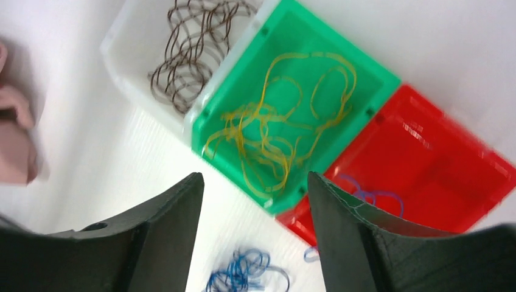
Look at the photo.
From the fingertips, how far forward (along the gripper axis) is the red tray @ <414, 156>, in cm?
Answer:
Approx. 9.1cm.
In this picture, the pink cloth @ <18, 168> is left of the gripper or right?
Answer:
Pretty sure it's left.
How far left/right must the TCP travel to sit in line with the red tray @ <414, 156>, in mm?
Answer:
174mm to the right, roughly.
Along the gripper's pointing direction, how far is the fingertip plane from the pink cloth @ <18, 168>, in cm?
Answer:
Approx. 11.7cm.
